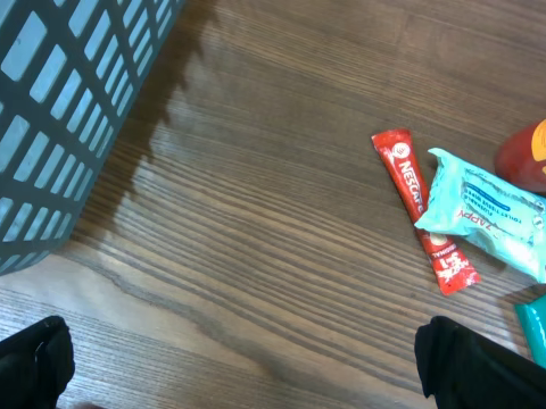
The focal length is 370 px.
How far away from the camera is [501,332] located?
33.4 centimetres

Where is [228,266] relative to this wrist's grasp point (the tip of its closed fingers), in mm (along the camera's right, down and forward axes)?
(-32, 19, 221)

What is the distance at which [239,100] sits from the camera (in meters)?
0.340

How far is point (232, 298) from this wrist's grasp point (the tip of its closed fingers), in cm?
22.4

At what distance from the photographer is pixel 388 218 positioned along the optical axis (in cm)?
33.8

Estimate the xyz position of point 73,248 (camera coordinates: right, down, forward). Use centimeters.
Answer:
(-17.0, 3.7, 30.3)

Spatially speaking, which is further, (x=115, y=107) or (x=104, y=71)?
(x=115, y=107)

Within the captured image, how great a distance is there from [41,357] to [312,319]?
10.27 inches

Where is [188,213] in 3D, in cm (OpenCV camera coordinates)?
(-7.4, 0.7, 31.9)

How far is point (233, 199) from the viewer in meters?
0.325

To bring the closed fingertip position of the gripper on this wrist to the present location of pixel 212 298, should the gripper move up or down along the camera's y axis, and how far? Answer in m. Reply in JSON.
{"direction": "down", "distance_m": 0.046}

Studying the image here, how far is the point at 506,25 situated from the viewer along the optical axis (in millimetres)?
384

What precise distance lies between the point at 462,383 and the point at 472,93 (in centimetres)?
35.3

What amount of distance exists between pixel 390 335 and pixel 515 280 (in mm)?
127

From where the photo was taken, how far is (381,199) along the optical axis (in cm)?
34.0

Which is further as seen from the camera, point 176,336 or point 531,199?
point 531,199

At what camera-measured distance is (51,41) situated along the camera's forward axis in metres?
0.162

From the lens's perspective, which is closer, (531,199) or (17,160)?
(17,160)

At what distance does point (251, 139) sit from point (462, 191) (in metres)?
0.184

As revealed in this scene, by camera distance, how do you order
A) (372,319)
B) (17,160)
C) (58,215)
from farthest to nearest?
(372,319) > (58,215) > (17,160)

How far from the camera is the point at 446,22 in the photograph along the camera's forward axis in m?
0.377

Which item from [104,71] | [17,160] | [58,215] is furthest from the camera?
[58,215]

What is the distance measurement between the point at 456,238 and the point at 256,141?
0.199 metres

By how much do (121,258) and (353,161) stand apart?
0.222 meters

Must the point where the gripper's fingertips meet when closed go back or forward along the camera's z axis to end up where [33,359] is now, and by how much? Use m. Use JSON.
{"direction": "back", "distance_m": 0.019}

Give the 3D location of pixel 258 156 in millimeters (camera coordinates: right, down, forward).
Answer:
(-14, -44, 334)

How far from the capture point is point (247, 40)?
350 mm
